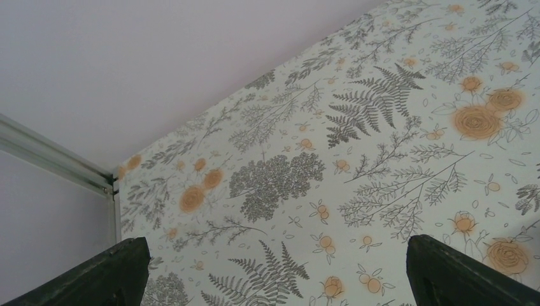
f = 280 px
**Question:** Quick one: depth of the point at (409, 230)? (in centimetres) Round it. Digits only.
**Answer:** 27

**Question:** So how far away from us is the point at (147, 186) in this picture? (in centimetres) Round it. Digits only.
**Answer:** 43

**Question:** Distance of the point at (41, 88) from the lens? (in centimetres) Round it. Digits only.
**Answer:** 37

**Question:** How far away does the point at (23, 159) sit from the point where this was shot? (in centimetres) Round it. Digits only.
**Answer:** 39

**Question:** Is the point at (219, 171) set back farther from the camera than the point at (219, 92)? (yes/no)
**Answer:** No

